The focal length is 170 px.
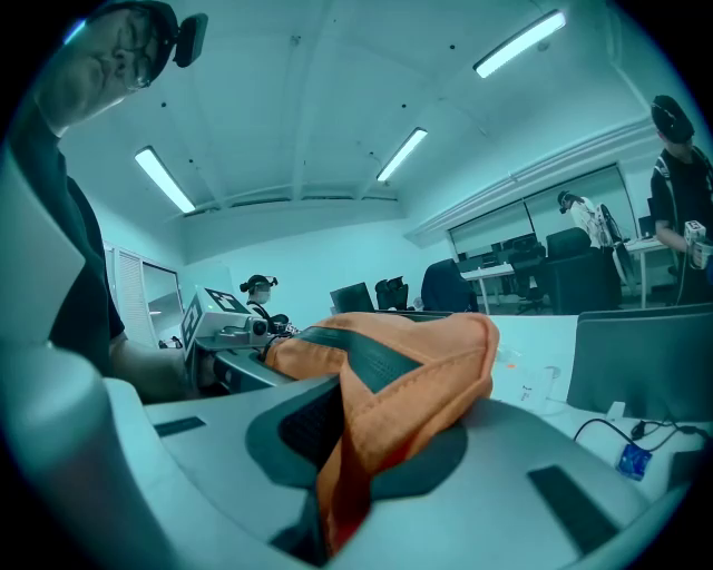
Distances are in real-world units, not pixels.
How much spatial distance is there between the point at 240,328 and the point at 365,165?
3.57m

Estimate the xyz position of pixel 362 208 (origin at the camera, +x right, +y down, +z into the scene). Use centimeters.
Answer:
(8.0, -180.6, 365.1)

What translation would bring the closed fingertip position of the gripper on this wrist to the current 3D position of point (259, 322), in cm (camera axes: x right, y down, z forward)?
(-11.9, -0.9, 8.5)

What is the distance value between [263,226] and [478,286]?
14.894ft

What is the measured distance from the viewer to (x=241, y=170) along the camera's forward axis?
207.6cm

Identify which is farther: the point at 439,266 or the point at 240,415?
the point at 439,266

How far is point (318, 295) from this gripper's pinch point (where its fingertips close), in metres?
2.96

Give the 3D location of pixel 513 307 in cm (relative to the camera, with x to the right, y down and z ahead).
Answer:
(283.8, 38.0, 245.5)

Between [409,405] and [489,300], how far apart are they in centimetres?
413.4

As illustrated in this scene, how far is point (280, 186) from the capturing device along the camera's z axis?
233.4 cm

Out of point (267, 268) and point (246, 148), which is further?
point (267, 268)

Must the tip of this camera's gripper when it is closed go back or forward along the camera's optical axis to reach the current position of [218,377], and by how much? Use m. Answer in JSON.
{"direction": "forward", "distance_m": 0.023}

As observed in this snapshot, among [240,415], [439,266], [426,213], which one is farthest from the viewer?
[426,213]

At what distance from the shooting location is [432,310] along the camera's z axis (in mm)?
1413

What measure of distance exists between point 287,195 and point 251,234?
113.9 centimetres

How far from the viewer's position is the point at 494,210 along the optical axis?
2540 millimetres

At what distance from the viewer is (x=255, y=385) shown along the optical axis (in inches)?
4.25

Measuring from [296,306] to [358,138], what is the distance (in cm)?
297.5

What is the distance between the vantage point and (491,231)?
2708 millimetres

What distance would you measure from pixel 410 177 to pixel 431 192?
2.068 feet

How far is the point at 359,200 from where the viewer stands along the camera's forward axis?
366.9 centimetres

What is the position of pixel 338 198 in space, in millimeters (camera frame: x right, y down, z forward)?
(-473, -1995, 3512)

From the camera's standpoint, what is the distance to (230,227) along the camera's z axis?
2596 millimetres

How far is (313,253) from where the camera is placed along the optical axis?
10.116ft

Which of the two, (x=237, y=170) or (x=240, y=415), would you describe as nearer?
(x=240, y=415)

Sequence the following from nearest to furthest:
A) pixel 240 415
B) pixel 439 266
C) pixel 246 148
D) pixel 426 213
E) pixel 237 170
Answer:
pixel 240 415, pixel 439 266, pixel 246 148, pixel 237 170, pixel 426 213

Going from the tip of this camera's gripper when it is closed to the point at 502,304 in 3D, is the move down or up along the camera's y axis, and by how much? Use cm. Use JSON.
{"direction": "down", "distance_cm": 29.5}
